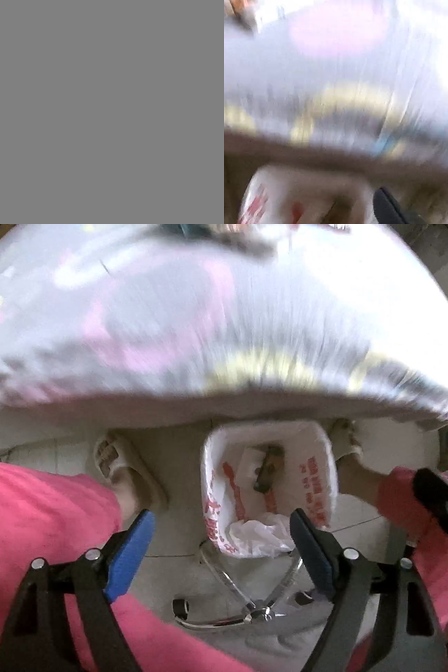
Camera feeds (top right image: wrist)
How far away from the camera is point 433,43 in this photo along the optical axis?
0.666 feet

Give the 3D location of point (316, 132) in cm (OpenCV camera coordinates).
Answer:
(-1.6, 1.7, 17.5)

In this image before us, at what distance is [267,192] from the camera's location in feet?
1.242

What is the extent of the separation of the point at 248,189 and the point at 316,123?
0.258m

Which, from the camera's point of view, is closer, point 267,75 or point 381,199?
point 381,199

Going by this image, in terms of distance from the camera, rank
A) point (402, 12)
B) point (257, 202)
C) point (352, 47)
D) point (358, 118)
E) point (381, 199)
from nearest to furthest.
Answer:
point (381, 199) < point (358, 118) < point (352, 47) < point (402, 12) < point (257, 202)

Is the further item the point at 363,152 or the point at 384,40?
the point at 384,40

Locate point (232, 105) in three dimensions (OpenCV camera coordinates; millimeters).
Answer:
(-94, -7, 180)

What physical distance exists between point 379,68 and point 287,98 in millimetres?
85

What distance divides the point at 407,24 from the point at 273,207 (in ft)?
1.386

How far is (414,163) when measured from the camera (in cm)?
18.1

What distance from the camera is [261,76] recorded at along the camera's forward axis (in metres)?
0.187

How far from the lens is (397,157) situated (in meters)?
0.178

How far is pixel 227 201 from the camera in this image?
20.46 inches

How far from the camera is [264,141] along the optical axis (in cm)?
18.4

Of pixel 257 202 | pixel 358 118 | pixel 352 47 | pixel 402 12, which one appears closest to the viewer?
pixel 358 118

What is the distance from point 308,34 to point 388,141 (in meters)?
0.129

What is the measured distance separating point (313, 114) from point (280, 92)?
0.035m

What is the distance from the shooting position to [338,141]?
175 millimetres

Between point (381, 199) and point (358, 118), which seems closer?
point (381, 199)

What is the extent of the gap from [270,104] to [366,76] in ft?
0.282

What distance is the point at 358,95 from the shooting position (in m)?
0.176

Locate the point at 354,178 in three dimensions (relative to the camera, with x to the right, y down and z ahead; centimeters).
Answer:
(3.2, 10.9, 34.5)
